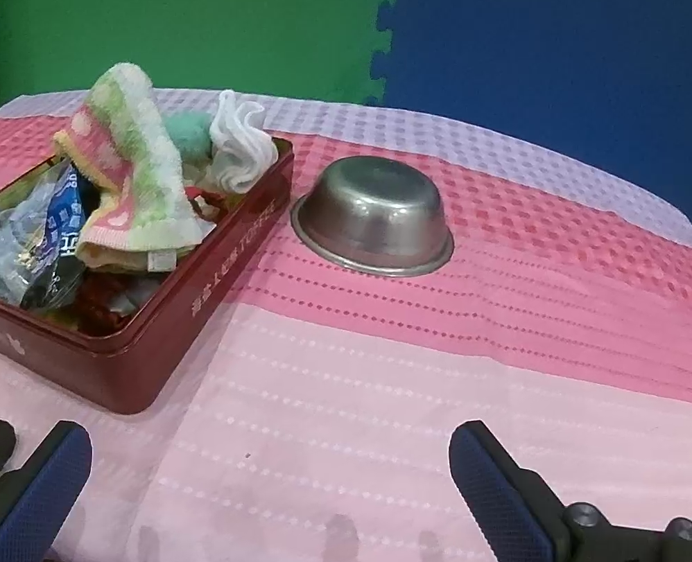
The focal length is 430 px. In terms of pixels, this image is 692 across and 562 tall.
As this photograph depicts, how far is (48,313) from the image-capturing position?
0.175 meters

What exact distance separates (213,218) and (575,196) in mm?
448

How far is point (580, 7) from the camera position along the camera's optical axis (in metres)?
0.448

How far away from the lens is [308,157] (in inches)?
16.78

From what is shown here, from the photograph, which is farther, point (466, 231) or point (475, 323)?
point (466, 231)

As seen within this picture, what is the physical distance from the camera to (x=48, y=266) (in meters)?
0.187

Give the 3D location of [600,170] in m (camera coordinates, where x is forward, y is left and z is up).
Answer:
(0.586, -0.415, 0.177)

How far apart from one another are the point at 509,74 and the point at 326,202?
417 mm

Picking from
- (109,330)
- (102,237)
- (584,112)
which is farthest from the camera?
(584,112)

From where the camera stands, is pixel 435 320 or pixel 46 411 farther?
pixel 435 320

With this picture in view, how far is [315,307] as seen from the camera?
258 millimetres

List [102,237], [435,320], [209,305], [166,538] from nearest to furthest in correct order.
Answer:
[166,538] < [102,237] < [209,305] < [435,320]

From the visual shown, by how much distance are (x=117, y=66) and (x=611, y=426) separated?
1.192 ft

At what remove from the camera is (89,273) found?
193 millimetres

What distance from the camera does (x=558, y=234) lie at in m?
0.392

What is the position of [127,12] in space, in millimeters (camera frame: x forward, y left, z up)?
(512, 317, 430)

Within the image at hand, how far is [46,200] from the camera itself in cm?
23.4

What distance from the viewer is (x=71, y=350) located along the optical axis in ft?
0.500

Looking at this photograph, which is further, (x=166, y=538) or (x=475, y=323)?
(x=475, y=323)

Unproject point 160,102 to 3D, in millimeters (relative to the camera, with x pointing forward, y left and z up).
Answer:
(529, 251, 257)

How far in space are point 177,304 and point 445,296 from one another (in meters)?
0.175

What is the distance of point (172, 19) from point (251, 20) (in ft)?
0.410

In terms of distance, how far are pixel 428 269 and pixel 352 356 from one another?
10.3 cm
